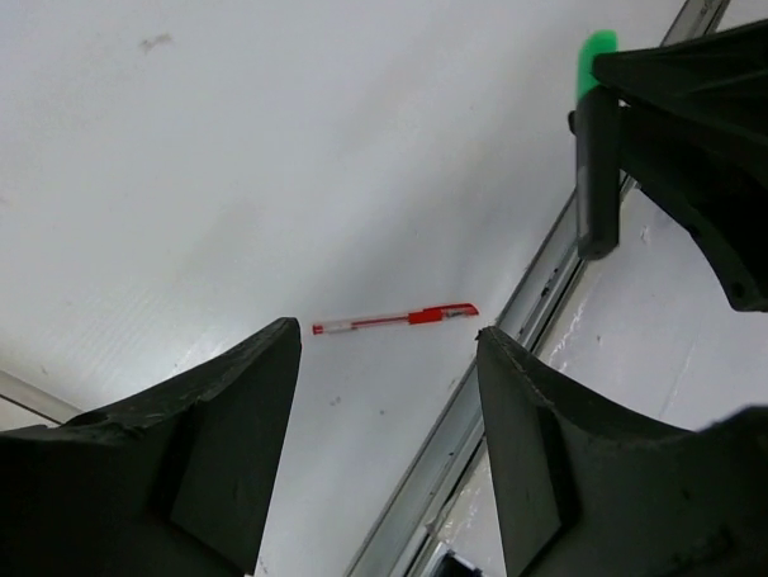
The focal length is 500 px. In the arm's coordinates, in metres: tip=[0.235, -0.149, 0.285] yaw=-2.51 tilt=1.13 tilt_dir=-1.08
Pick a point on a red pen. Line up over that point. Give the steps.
Red pen: pixel (444, 311)
Going straight down, the gripper lands at: (305, 371)
Gap right in the picture ~ 0.121 m
Gap up in the picture ~ 0.055 m
Picture right, in the arm's axes = (cos(yaw), sin(yaw)) = (cos(-2.51), sin(-2.51)) = (-0.807, -0.590)
Picture up, in the arm's axes = (-sin(yaw), cos(yaw)) = (0.590, -0.807)
Move = gap right * picture right + gap up * picture up = 0.121 * (-0.807, -0.590) + 0.055 * (0.590, -0.807) = (-0.065, -0.116) m
Target = tip + move = (0.235, -0.149) + (-0.065, -0.116) = (0.170, -0.265) m
Distance to move = sqrt((-0.065)**2 + (-0.116)**2) = 0.133 m
Lined up before the move (within 0.02 m)? 0.133 >= 0.02, so no
